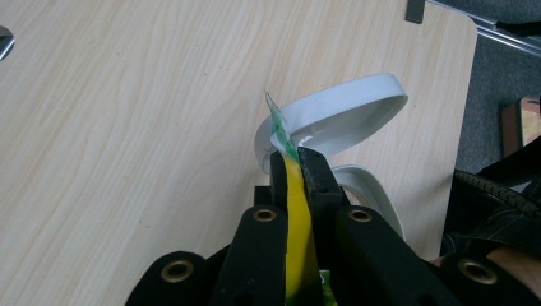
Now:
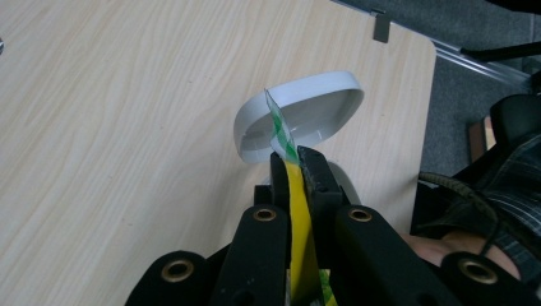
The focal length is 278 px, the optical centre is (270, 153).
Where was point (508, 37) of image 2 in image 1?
out of view
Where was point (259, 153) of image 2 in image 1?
hidden
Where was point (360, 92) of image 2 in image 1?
[403, 97]
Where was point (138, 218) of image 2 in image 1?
[155, 220]
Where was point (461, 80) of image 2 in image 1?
[495, 58]
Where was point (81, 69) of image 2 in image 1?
[92, 63]
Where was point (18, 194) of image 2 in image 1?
[36, 195]
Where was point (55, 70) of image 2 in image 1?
[66, 65]
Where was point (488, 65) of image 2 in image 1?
[527, 40]
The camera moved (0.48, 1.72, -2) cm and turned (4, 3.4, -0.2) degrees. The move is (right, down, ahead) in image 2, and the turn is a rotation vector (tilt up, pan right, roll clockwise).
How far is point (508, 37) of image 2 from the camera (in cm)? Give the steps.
Match in image 1: out of view, so can't triangulate
Depth by eye ≈ 134.9 cm
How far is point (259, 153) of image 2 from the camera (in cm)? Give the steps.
Match in image 1: hidden, so can't triangulate
Depth by eye ≈ 19.0 cm
